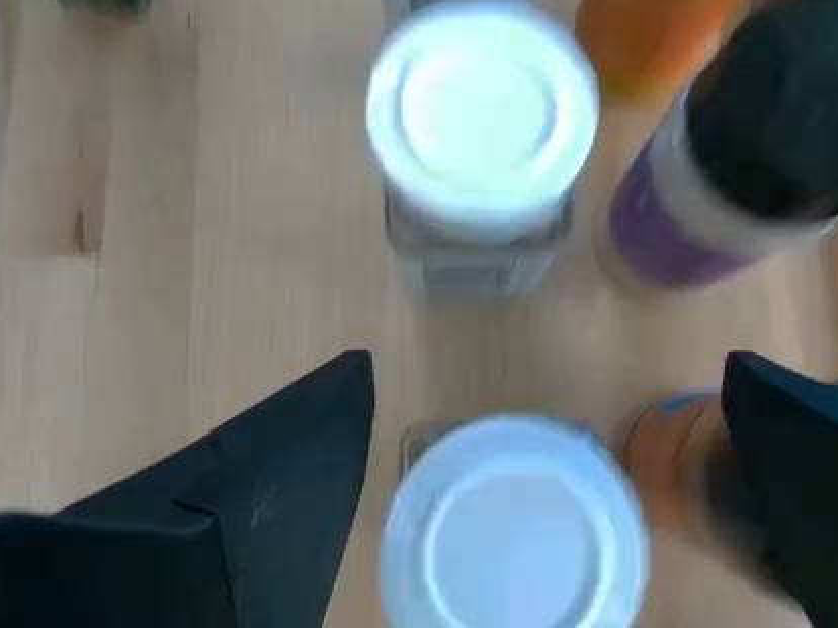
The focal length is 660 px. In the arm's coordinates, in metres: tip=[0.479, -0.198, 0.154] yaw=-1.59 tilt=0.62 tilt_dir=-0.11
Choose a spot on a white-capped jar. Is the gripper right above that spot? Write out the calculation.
White-capped jar: pixel (484, 98)
Spot straight below the gripper: (500, 406)
Gap right in the image ≈ -0.011 m
Gap up in the image ≈ 0.053 m
Image right, in the arm's axes = (cos(yaw), sin(yaw)) = (cos(-1.59), sin(-1.59)) = (-0.019, -1.000)
Image up, in the arm's axes = (-sin(yaw), cos(yaw)) = (1.000, -0.019)
Move = gap right × image right + gap up × image up = -0.011 × (-0.019, -1.000) + 0.053 × (1.000, -0.019) = (0.053, 0.010) m
Goal = tip + move = (0.479, -0.198) + (0.053, 0.010) = (0.532, -0.188) m
Length of the move = √(0.053² + 0.010²) = 0.054 m
Lined up (within 0.02 m)? 0.054 ≥ 0.02, so no
